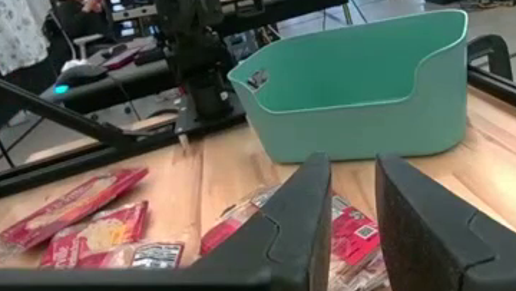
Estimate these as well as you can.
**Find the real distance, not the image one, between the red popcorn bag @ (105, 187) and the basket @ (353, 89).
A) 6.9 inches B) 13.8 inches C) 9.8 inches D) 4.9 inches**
B

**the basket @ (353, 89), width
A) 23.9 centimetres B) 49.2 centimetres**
A

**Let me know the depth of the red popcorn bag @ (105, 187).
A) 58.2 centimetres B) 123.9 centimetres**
A

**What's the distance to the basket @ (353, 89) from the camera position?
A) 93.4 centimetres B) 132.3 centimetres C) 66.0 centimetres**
C

